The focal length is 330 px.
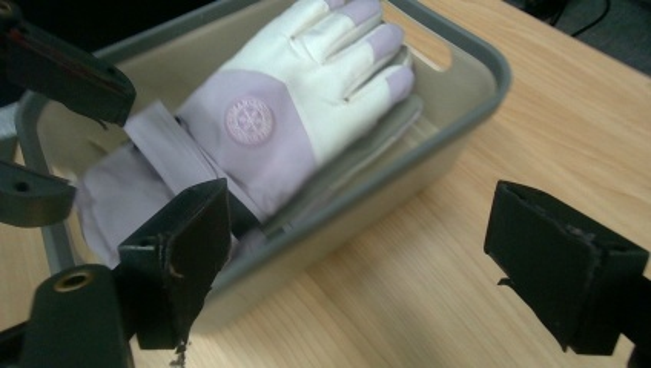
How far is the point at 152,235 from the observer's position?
0.209ft

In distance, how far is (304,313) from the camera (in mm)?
219

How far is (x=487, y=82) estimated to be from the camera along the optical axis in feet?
0.703

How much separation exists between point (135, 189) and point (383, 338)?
0.175 meters

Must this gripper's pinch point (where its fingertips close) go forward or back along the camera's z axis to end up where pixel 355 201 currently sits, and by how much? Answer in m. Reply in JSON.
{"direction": "forward", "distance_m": 0.055}

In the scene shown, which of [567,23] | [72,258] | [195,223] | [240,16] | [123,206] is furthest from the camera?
[567,23]

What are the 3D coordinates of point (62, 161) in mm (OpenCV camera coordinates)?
(-176, -15, 221)

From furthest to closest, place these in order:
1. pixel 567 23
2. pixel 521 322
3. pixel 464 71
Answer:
pixel 567 23
pixel 464 71
pixel 521 322

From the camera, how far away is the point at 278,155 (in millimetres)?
208

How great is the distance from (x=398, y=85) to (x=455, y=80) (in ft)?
0.154

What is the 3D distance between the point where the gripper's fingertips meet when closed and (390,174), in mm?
64

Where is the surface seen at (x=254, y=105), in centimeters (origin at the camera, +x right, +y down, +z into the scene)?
(-4.3, -4.8, 20.4)

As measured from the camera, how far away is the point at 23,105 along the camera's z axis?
0.681 feet

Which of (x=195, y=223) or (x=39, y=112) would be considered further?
(x=39, y=112)

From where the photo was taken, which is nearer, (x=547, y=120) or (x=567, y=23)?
(x=547, y=120)

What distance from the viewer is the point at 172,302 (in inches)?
2.51

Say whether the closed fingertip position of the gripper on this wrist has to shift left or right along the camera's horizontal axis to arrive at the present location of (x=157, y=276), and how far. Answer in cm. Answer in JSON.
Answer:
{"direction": "left", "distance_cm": 4.0}

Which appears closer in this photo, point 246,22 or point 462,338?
point 462,338

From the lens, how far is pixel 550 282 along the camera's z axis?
7.1 centimetres

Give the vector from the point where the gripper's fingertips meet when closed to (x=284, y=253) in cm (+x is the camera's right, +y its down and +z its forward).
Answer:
(-2.8, 2.7, 4.7)

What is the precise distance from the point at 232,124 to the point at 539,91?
10.96 inches

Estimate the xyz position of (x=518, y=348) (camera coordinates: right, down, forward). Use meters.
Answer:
(0.117, 0.101, 0.201)

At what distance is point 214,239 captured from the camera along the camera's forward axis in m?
0.081

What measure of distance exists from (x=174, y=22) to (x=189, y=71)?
0.123 ft

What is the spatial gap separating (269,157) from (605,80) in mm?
322

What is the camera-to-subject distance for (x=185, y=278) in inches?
2.67

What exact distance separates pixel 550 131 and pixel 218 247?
30.1 cm
